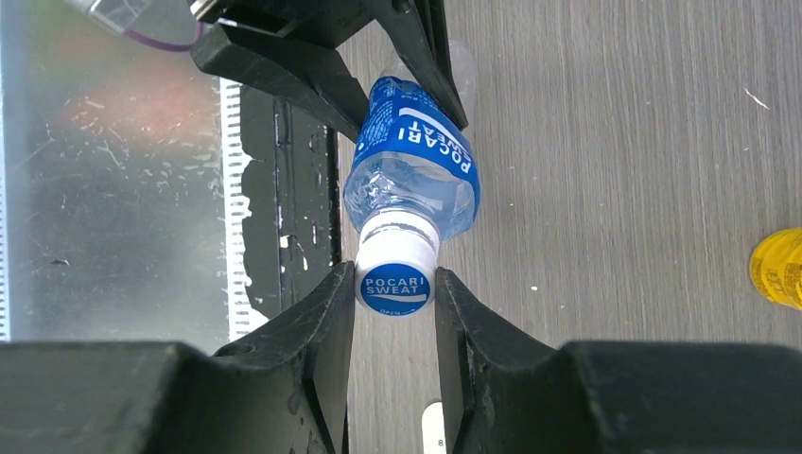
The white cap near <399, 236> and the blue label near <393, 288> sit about 1.8 cm from each other.
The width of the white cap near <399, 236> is 2.7 cm.
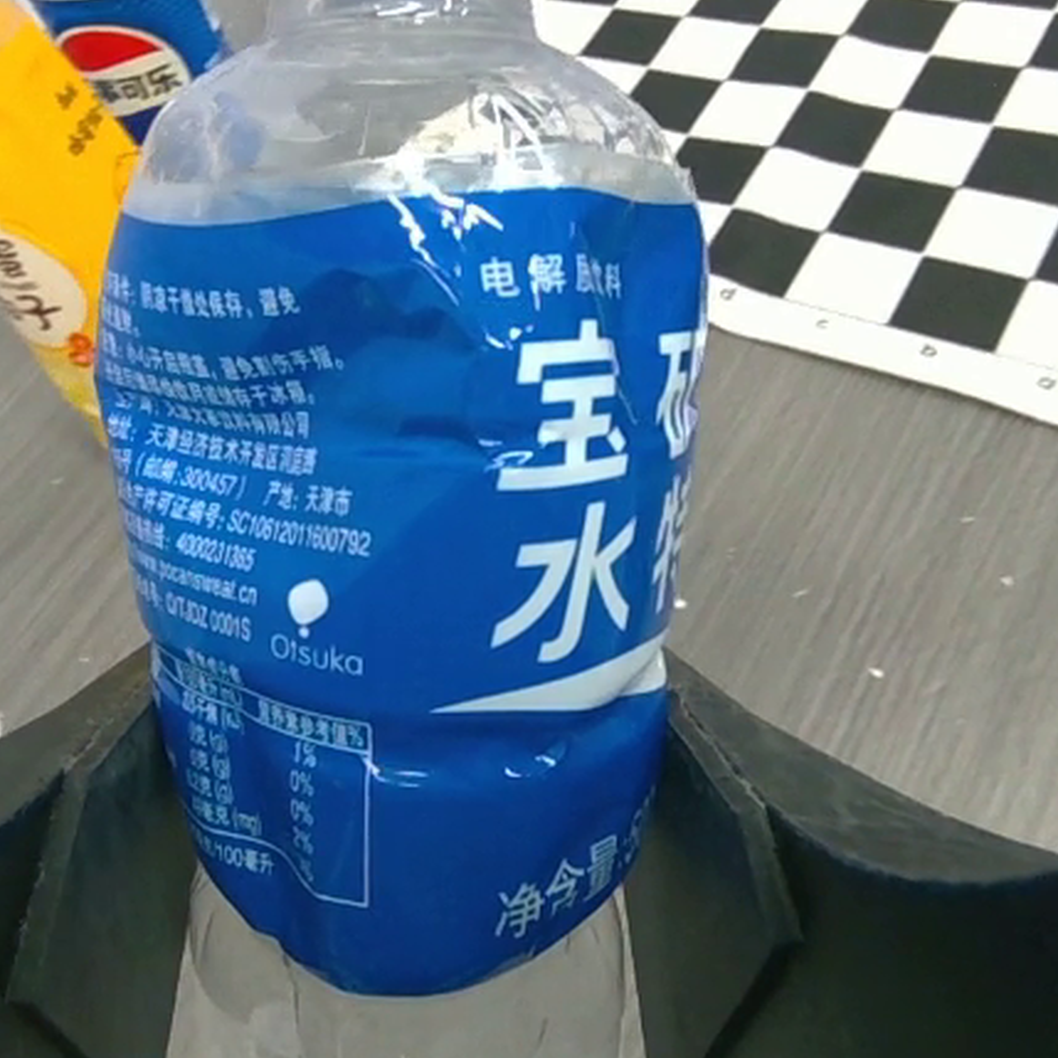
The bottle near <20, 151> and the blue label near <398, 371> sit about 26.2 cm from each other.
